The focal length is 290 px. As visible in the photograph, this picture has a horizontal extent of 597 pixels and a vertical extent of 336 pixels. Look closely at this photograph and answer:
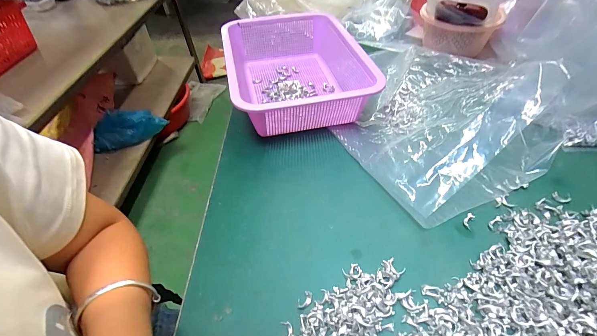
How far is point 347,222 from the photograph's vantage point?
0.354 meters

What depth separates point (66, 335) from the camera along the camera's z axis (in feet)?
0.669

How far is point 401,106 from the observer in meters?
0.482

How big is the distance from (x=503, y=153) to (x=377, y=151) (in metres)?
0.178

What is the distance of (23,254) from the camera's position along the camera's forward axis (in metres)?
0.201

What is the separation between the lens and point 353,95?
39.5 centimetres

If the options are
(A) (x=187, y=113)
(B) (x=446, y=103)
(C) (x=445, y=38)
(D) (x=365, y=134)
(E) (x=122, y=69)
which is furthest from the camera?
(A) (x=187, y=113)

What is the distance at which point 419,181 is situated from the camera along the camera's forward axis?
352mm

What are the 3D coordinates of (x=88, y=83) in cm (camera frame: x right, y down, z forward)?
(-88.8, -35.9, 123.9)

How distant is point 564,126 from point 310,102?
1.249 ft

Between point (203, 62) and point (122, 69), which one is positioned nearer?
point (122, 69)

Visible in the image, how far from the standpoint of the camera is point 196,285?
30.4cm

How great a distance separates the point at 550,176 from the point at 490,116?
14.3 cm

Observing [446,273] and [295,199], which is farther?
[295,199]

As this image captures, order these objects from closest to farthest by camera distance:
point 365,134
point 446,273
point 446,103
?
point 446,273, point 446,103, point 365,134

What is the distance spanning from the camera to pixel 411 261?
12.48 inches

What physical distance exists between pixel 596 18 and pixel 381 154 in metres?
0.323

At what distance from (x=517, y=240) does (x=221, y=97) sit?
1.542 metres

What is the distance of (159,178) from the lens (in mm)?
1333

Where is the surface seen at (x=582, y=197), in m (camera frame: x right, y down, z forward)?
(0.360, 0.037, 0.376)

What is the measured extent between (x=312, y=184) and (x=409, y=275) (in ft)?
0.527

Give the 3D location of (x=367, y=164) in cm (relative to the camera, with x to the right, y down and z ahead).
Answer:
(9.4, -0.4, 40.5)

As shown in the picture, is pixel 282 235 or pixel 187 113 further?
pixel 187 113
